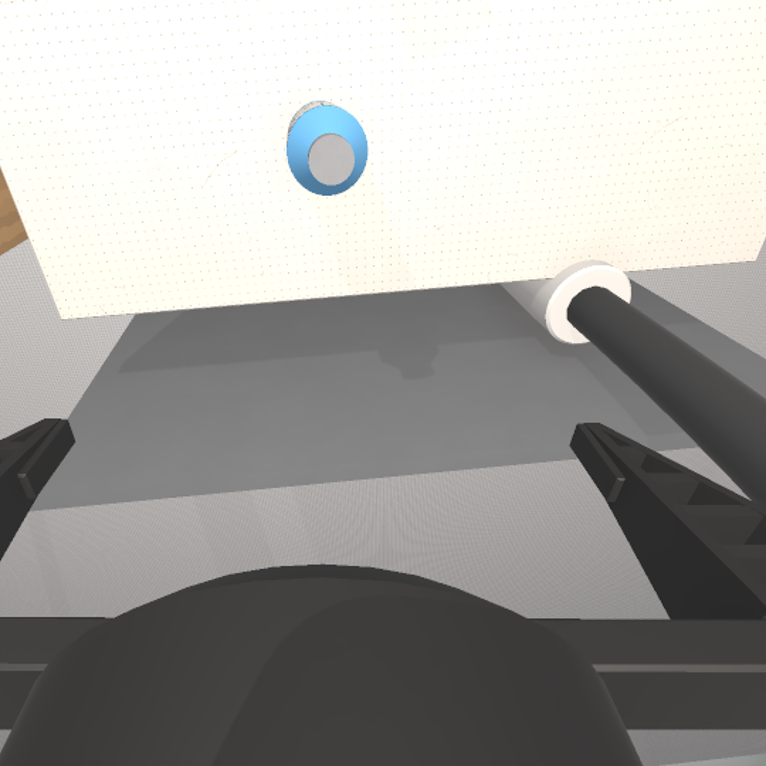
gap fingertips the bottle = 264 millimetres
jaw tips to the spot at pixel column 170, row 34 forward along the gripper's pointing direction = 382 millimetres
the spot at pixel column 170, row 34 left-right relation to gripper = left
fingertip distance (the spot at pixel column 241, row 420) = 398 millimetres
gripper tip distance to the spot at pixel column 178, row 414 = 433 millimetres
